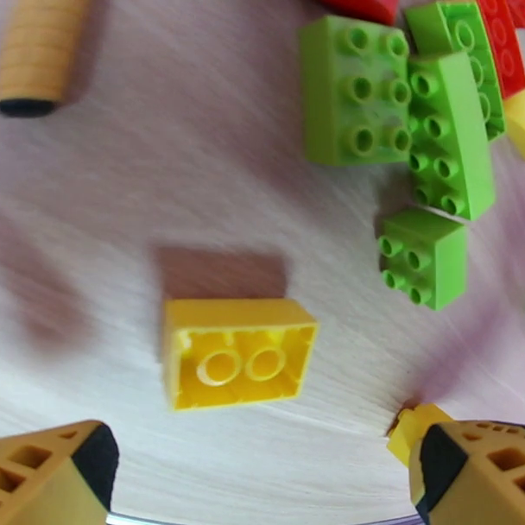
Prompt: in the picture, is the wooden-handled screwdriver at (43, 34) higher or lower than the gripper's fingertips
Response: higher

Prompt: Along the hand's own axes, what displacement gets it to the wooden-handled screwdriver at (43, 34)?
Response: 5.4 cm to the left, then 10.7 cm up, then 1.8 cm forward

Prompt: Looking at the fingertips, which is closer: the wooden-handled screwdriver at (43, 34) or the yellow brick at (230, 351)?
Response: yellow brick

